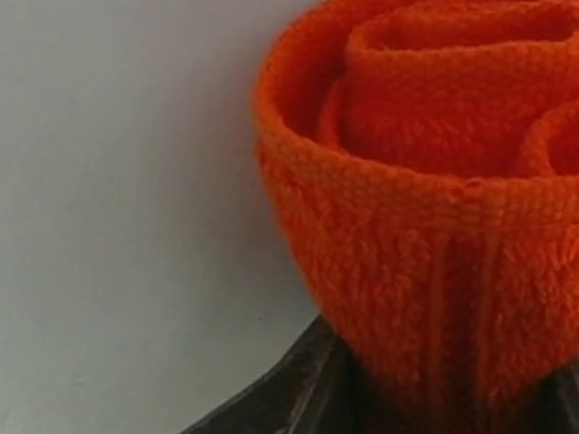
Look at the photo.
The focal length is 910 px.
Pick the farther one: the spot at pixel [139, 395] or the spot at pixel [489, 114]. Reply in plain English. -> Of the spot at pixel [139, 395] and the spot at pixel [489, 114], the one with the larger depth is the spot at pixel [139, 395].
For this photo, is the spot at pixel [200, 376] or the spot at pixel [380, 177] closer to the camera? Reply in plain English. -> Of the spot at pixel [380, 177] and the spot at pixel [200, 376], the one nearer the lens is the spot at pixel [380, 177].
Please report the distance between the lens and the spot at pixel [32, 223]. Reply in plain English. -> In this image, the depth of the spot at pixel [32, 223] is roughly 11.7 cm.
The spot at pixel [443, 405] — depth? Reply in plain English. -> The photo places the spot at pixel [443, 405] at a depth of 11.1 cm.
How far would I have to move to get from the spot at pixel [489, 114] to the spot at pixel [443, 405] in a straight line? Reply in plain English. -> The spot at pixel [443, 405] lies at a distance from the spot at pixel [489, 114] of about 3.7 cm.
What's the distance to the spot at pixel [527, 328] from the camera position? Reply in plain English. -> Relative to the camera, the spot at pixel [527, 328] sits at a depth of 10.3 cm.
